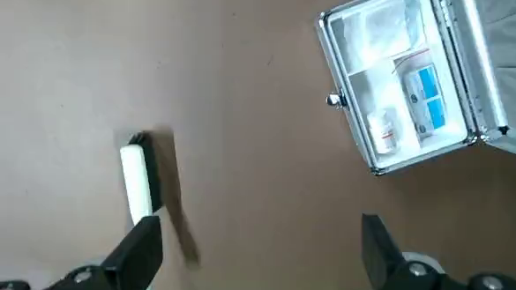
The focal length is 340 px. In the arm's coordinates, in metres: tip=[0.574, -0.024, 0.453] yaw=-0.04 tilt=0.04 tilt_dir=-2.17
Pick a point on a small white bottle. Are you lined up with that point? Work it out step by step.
Small white bottle: pixel (381, 128)
Going straight down, the gripper lands at: (285, 91)
Gap right in the picture ≈ 0.144 m
Gap up in the picture ≈ -0.041 m
Picture right, in the arm's axes = (cos(yaw), sin(yaw)) = (cos(-0.04), sin(-0.04)) = (0.999, -0.040)
Picture up, in the arm's axes = (-sin(yaw), cos(yaw)) = (0.040, 0.999)
Move = gap right × picture right + gap up × picture up = 0.144 × (0.999, -0.040) + (-0.041) × (0.040, 0.999) = (0.142, -0.047) m
New position = tip + move = (0.574, -0.024) + (0.142, -0.047) = (0.716, -0.071) m
Distance to move = √(0.142² + (-0.047)²) = 0.150 m
Lined up (within 0.02 m)? 0.150 ≥ 0.02, so no
